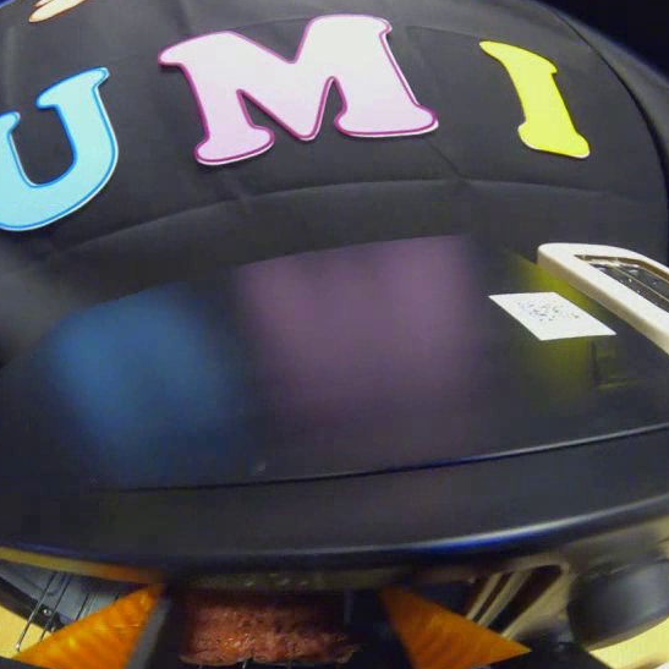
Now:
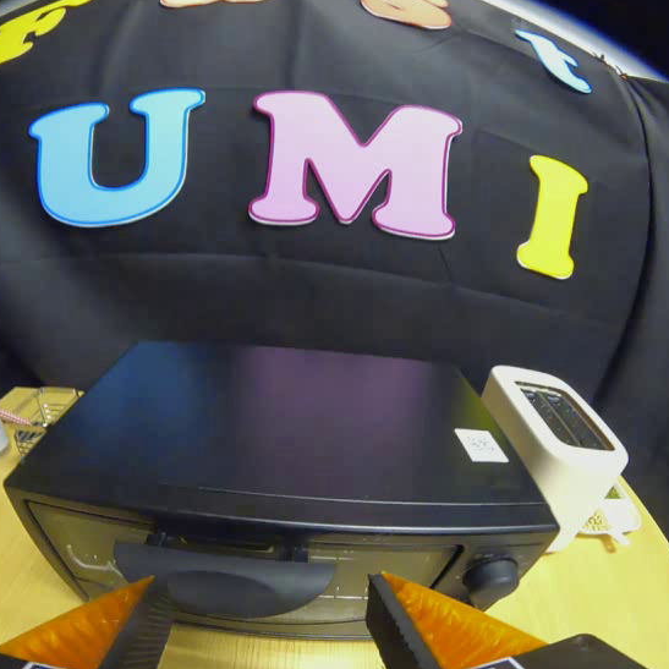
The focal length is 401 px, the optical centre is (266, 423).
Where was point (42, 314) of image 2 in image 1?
[30, 327]
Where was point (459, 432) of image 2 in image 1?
[503, 298]
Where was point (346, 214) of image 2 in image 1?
[305, 130]
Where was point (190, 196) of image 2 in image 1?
[130, 163]
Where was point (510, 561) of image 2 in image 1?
[662, 566]
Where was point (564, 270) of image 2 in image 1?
[580, 148]
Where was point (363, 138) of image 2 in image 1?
[289, 56]
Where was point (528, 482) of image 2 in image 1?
[665, 362]
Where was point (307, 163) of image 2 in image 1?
[239, 94]
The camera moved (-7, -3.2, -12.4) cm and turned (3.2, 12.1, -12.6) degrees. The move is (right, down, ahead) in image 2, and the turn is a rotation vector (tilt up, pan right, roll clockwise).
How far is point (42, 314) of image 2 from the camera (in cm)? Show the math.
Same point in image 1: (30, 327)
Lens distortion: too large to triangulate
Estimated depth ≈ 65.6 cm
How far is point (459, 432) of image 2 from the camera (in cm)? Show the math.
Same point in image 1: (503, 298)
Lens distortion: too large to triangulate
Estimated depth ≈ 24.6 cm
